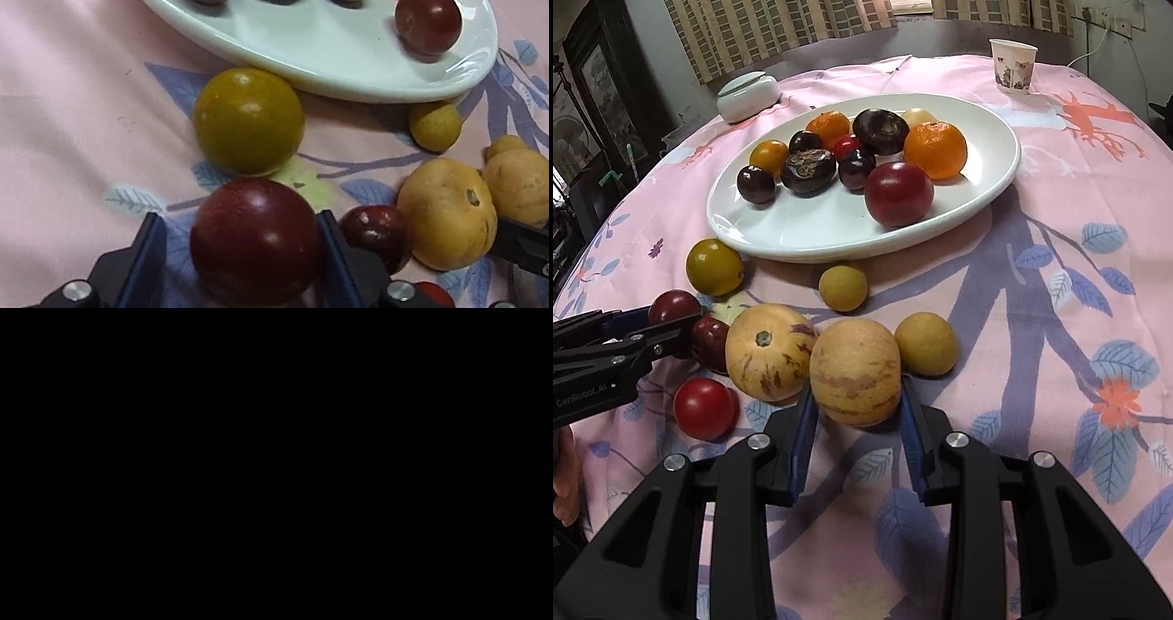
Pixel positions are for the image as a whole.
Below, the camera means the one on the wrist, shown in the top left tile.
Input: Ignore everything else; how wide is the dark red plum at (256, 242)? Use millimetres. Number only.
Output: 38
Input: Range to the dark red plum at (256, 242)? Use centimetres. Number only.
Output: 9.6
